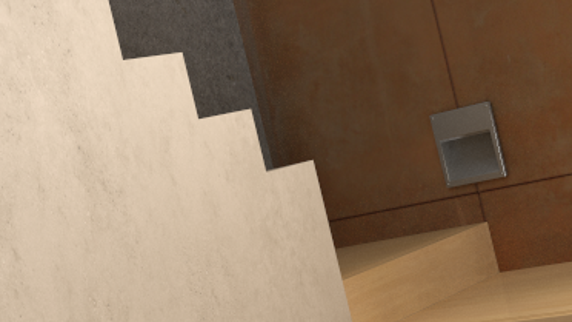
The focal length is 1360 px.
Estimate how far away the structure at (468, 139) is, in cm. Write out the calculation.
Edge pixels: (460, 107), (477, 183)
Physical size ≈ 26.7 cm
Size in pixels = √((477 − 460)² + (183 − 107)²) = 78 px
Distance from the camera = focal length × physical size ÷ size in pixels = 1360 × 26.7 ÷ 78 = 465.5 cm
